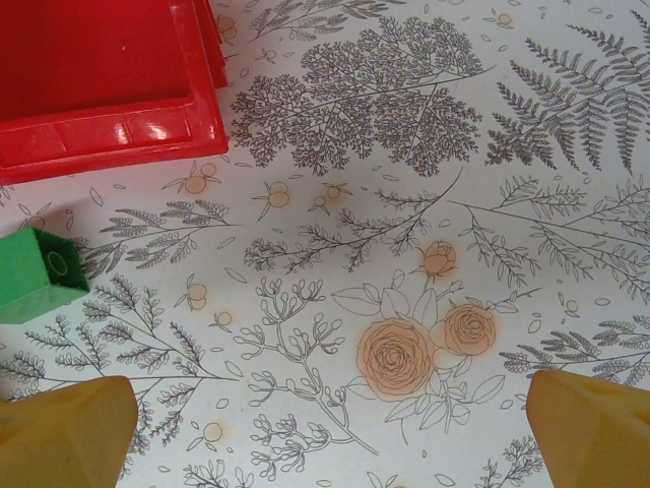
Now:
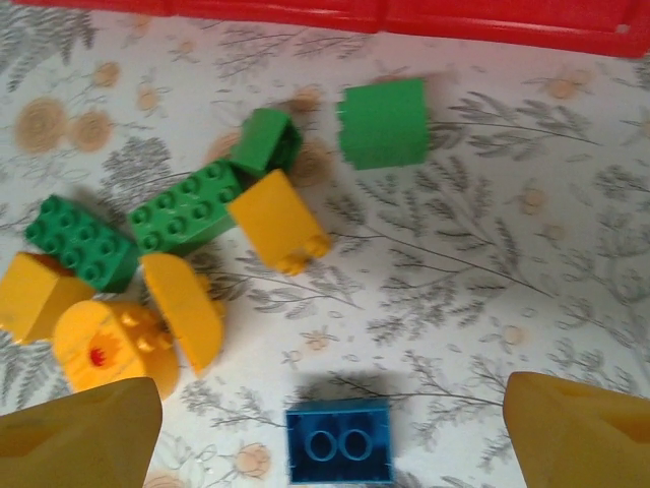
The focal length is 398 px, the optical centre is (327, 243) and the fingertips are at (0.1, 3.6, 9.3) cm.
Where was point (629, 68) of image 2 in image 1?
[246, 152]
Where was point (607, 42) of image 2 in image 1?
[202, 145]
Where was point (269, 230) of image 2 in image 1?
out of view
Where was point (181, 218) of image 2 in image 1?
out of view
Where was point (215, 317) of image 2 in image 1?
out of view
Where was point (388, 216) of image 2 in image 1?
[66, 359]
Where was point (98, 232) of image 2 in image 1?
out of view
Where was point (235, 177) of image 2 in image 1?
out of view
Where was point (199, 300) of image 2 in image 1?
out of view
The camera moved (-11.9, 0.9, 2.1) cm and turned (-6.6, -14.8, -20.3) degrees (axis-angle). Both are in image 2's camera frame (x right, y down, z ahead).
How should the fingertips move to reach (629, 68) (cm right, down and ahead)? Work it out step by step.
In image 1: (246, 152)
Lens distortion: small
Without the rotation = (246, 152) rotated by (6.6, 14.8, 20.3) degrees = (393, 99)
Shift in x = 393 - 629 = -236 px
Pixels from centre = 393 - 327 = 66 px
Depth = (focal length × move right - pixels from centre × move ahead) / shift = (398 × (-11.9) - 66 × 2.1) / (-236) = (-4736.2 - 138.6) / (-236) = -4874.8 / (-236) = 20.7 cm
Right of the camera ≈ 15.9 cm
Down from the camera ≈ -9.2 cm
Offset = (right, down, depth) - fingertips = (15.9, -9.2, 20.7) - (0.1, 3.6, 9.3) = (15.8, -12.8, 11.4) cm
If I closed now, would that point be between the fingertips? no
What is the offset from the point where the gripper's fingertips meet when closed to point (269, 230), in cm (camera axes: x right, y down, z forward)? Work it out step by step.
In image 1: out of view, so can't triangulate
Depth ≈ 18.9 cm
Right of the camera = (x - centre x) × depth / focal length = (269 - 327) × 18.9 / 398 = -2.8 cm
Down from the camera = (y - centre y) × depth / focal length = (230 - 243) × 18.9 / 398 = -0.6 cm
Offset = (right, down, depth) - fingertips = (-2.8, -0.6, 18.9) - (0.1, 3.6, 9.3) = (-2.9, -4.2, 9.6) cm
If I closed now, would that point be between the fingertips? no
